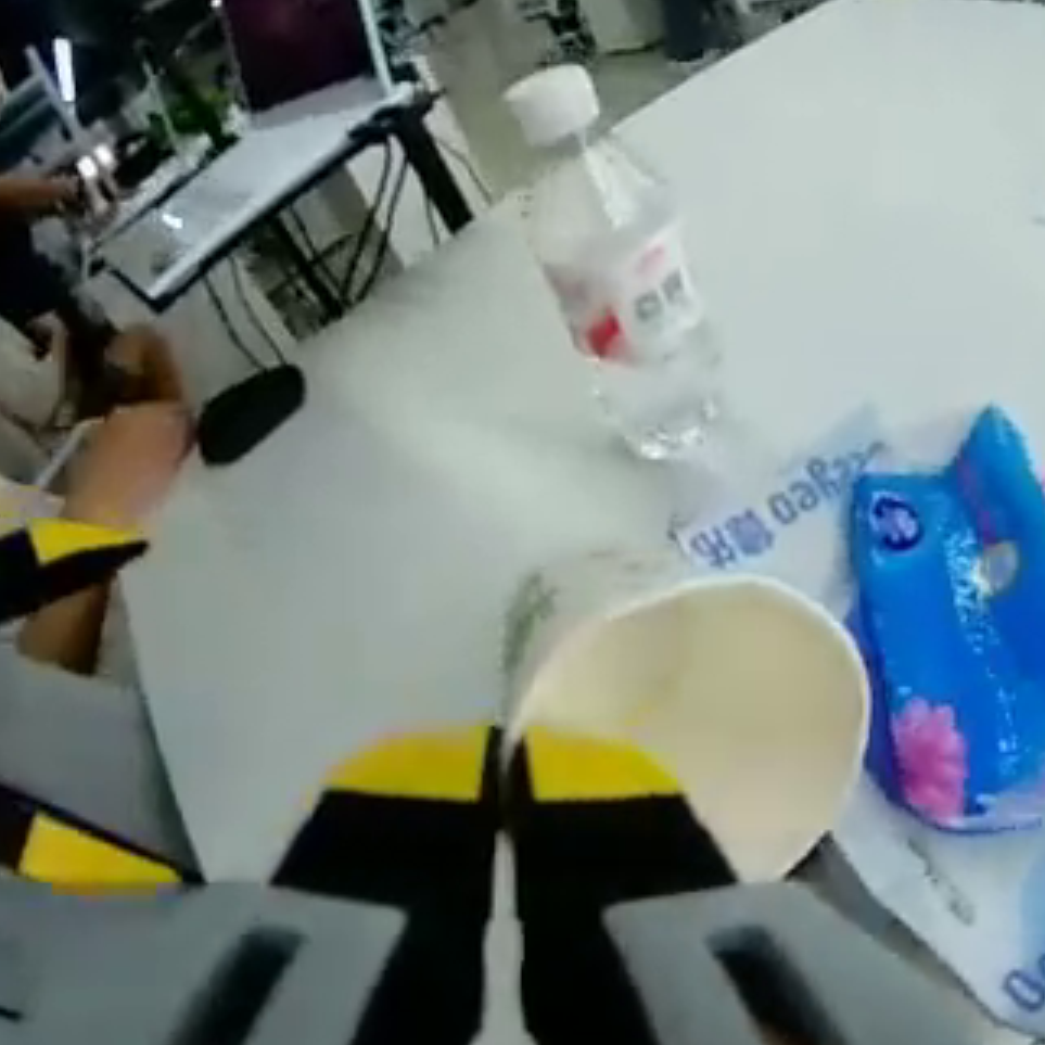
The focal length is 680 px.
the bottle @ column 603, row 219/the blue tissue packet @ column 984, row 626 farther from lens: bottle
the bottle @ column 603, row 219 breadth (centimetres): 5
direct distance the white paper cup @ column 623, row 672–the bottle @ column 603, row 219 (centimetres): 16
lens-to-white paper cup @ column 623, row 672 distance (centimetres): 14
